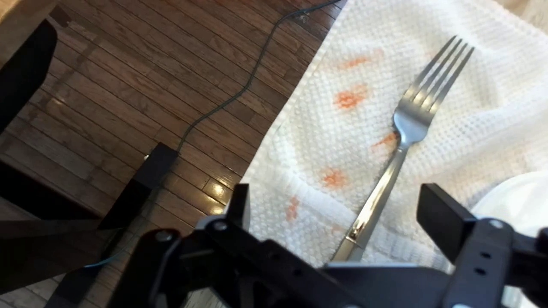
<question>From the camera's point of view, is point (182,93) more than 200 cm away? Yes or no?</question>
<answer>No.</answer>
<question>Which is the far one, point (353,267) or point (241,196)?</question>
<answer>Point (241,196).</answer>
<question>Can you estimate how far point (241,196) is from point (96,200)?</question>
<answer>109.1 cm.</answer>
